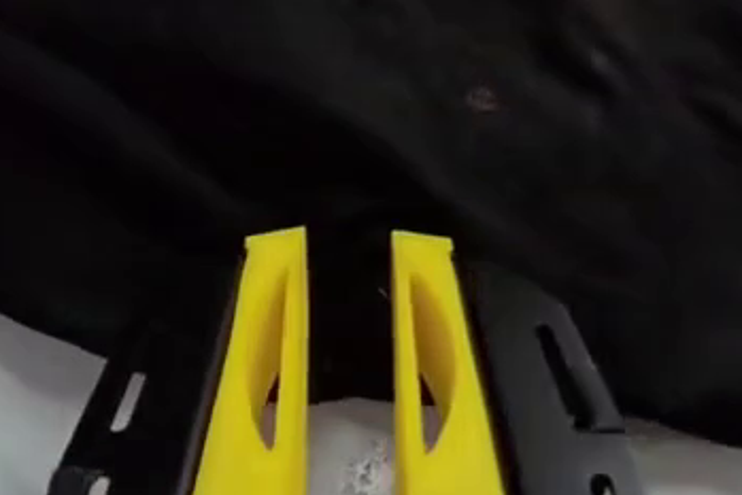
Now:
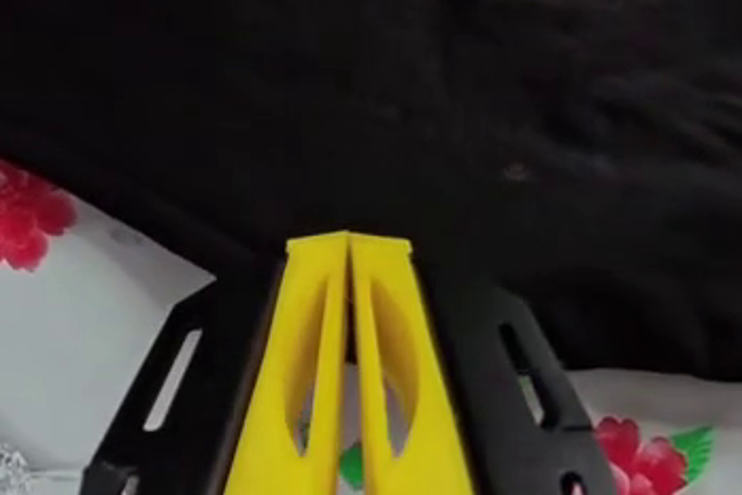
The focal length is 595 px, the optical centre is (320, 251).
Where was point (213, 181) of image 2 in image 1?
[3, 208]
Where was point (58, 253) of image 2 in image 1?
out of view
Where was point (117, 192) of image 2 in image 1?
out of view
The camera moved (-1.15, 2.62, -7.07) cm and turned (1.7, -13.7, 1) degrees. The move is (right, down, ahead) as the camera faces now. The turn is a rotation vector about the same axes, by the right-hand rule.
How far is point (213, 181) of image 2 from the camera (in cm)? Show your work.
Match in image 1: (3, 208)
Lens distortion: too large to triangulate
Depth ≈ 28.6 cm
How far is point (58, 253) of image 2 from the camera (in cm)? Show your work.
Match in image 1: out of view, so can't triangulate
Depth ≈ 28.8 cm
